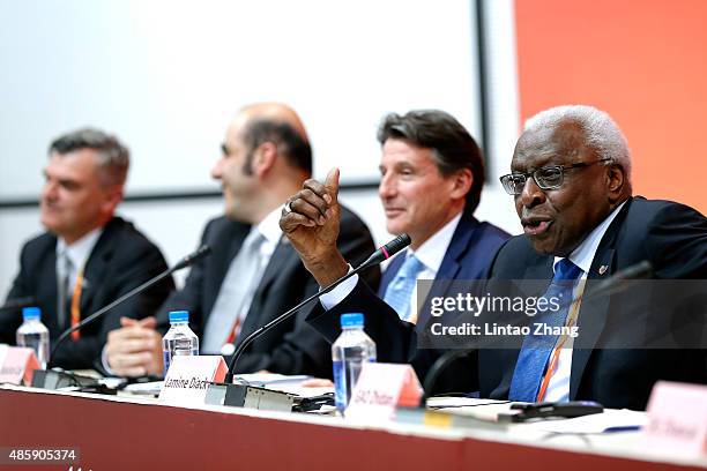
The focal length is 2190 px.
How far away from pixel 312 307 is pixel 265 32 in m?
4.55

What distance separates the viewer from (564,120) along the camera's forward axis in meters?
5.26

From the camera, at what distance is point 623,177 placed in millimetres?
5250

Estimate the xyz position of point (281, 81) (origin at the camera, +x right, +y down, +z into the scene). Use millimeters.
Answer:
(-321, -686, 9734)

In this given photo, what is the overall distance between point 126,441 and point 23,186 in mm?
7301

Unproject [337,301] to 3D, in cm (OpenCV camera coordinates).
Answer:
(-4, 17, 548)

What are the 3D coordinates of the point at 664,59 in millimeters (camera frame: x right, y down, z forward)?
(1004, -568, 7055)

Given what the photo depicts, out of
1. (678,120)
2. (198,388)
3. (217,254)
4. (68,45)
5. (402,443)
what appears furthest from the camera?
(68,45)

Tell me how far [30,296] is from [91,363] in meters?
1.13

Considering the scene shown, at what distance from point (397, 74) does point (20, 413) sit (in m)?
3.95

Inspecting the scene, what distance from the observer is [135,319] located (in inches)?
337

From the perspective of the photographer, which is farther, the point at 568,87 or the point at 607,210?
the point at 568,87

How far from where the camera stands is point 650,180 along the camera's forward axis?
7039 millimetres

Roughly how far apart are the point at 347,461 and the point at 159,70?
715cm

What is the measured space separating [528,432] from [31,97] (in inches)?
329

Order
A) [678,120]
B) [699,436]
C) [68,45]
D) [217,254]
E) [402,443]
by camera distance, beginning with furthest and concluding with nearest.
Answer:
[68,45]
[217,254]
[678,120]
[402,443]
[699,436]

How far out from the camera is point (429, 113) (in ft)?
23.4

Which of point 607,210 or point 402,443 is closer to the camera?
point 402,443

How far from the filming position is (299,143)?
8.20 m

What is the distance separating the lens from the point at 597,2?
24.3 ft

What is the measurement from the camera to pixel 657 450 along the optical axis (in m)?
2.88

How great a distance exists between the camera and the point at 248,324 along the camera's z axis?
7.46m

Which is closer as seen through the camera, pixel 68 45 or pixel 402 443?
pixel 402 443
